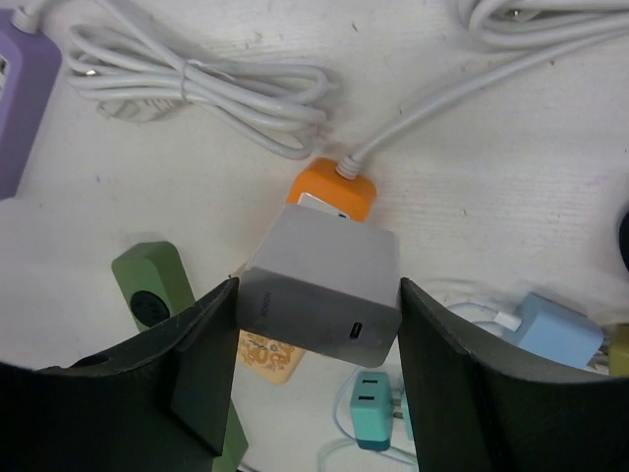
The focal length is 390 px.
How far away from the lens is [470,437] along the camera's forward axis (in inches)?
2.88

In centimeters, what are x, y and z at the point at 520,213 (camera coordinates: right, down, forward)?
(12.3, -1.8, 23.8)

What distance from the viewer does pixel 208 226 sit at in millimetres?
303

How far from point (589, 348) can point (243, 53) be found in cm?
28.1

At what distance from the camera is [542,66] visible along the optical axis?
0.20 metres

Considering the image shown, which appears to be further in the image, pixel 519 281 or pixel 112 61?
pixel 519 281

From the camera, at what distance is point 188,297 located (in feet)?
1.09

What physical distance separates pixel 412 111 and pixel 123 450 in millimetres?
217

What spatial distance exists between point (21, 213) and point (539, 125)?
425 mm

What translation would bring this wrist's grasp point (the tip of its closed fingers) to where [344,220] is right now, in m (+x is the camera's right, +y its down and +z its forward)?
(0.011, -0.027, 0.013)

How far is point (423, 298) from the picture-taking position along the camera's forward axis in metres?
0.12

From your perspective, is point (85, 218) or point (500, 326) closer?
point (500, 326)

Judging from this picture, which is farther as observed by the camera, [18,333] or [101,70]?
[18,333]

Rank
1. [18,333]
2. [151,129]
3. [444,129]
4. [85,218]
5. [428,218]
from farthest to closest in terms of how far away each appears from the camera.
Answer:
[18,333], [85,218], [151,129], [428,218], [444,129]

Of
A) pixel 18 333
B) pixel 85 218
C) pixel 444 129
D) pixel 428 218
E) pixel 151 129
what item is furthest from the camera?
pixel 18 333

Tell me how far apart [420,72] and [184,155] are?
0.17 m

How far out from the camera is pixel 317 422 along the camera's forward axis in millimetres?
366

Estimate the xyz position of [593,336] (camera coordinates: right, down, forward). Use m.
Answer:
(0.165, 0.058, 0.232)

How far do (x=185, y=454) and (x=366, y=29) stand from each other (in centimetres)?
22.1

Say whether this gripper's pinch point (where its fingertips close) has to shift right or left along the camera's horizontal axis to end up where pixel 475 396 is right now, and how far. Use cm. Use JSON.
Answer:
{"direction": "right", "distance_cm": 3.0}

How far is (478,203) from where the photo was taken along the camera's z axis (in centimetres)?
24.2

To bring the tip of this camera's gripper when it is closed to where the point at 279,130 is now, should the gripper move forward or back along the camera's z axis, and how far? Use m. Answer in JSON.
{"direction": "forward", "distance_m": 0.079}

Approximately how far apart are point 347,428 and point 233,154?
265mm

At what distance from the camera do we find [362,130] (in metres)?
0.24

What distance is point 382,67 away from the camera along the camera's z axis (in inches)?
8.80

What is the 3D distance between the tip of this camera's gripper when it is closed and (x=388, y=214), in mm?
126

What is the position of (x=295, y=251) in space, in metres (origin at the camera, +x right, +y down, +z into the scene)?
(-0.009, 0.003, 0.136)
